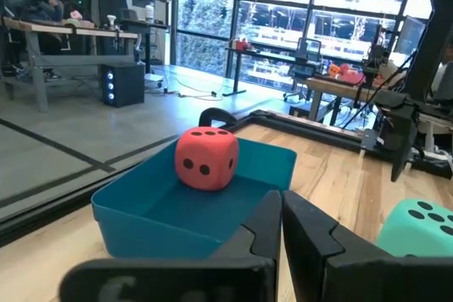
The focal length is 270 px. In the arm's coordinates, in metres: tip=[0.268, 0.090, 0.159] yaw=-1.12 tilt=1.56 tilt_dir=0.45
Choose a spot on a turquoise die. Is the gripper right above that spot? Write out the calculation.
Turquoise die: pixel (425, 231)
Spot straight below the gripper: below the picture
Offset right in the picture ≈ 0.178 m
Offset up in the picture ≈ 0.138 m
Picture right, in the arm's axes = (cos(yaw), sin(yaw)) = (cos(-1.12), sin(-1.12)) = (0.436, -0.900)
Picture up, in the arm's axes = (-sin(yaw), cos(yaw)) = (0.900, 0.436)
Move = offset right · picture right + offset up · picture up = 0.178 · (0.436, -0.900) + 0.138 · (0.900, 0.436) = (0.202, -0.100) m
Goal = tip + move = (0.268, 0.090) + (0.202, -0.100) = (0.470, -0.010) m
Length of the move = √(0.202² + (-0.100)²) = 0.225 m
Lined up (within 0.02 m)? 0.225 ≥ 0.02, so no
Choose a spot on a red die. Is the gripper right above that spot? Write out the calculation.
Red die: pixel (207, 146)
Spot straight below the gripper: below the picture
Offset right in the picture ≈ -0.072 m
Offset up in the picture ≈ 0.275 m
Picture right, in the arm's axes = (cos(yaw), sin(yaw)) = (cos(-1.12), sin(-1.12)) = (0.436, -0.900)
Picture up, in the arm's axes = (-sin(yaw), cos(yaw)) = (0.900, 0.436)
Move = offset right · picture right + offset up · picture up = -0.072 · (0.436, -0.900) + 0.275 · (0.900, 0.436) = (0.216, 0.185) m
Goal = tip + move = (0.268, 0.090) + (0.216, 0.185) = (0.484, 0.275) m
Length of the move = √(0.216² + 0.185²) = 0.284 m
Lined up (within 0.02 m)? 0.284 ≥ 0.02, so no
